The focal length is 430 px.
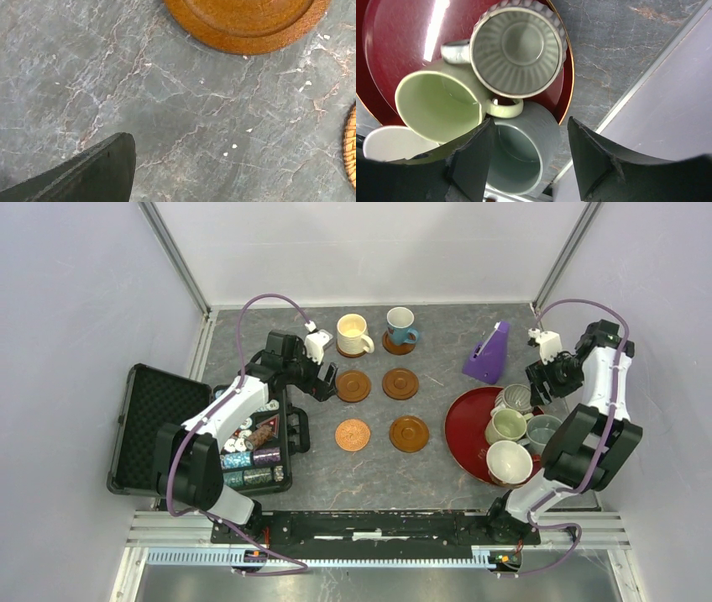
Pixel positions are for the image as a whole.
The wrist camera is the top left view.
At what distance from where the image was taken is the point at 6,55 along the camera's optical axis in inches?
10.91

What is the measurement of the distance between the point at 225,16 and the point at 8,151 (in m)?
0.151

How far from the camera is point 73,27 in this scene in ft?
0.897

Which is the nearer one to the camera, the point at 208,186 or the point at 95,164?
the point at 95,164

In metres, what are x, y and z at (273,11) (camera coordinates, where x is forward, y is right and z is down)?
(0.254, 0.057, -0.054)

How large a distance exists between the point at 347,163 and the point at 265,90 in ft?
0.229

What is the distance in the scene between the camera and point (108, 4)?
271 millimetres

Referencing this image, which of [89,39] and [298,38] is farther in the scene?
[89,39]

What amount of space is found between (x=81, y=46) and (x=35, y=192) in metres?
0.183

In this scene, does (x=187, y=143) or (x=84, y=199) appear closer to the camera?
(x=84, y=199)

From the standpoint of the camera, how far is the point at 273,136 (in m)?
0.267

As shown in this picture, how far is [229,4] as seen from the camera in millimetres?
255

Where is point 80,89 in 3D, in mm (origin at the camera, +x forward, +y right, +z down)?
(275, -56, -7)

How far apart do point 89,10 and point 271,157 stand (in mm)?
142

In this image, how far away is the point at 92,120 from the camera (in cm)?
27.5

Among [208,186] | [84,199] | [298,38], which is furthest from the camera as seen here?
[208,186]

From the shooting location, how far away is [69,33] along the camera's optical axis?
274 millimetres

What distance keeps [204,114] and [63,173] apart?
0.165 m

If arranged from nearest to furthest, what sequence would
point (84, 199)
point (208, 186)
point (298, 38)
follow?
point (84, 199) < point (298, 38) < point (208, 186)

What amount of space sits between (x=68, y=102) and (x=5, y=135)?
4.1 centimetres

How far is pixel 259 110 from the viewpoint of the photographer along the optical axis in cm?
26.7

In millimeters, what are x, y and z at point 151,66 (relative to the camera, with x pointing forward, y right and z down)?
(271, -15, -21)

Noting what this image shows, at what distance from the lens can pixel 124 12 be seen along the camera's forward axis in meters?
0.270
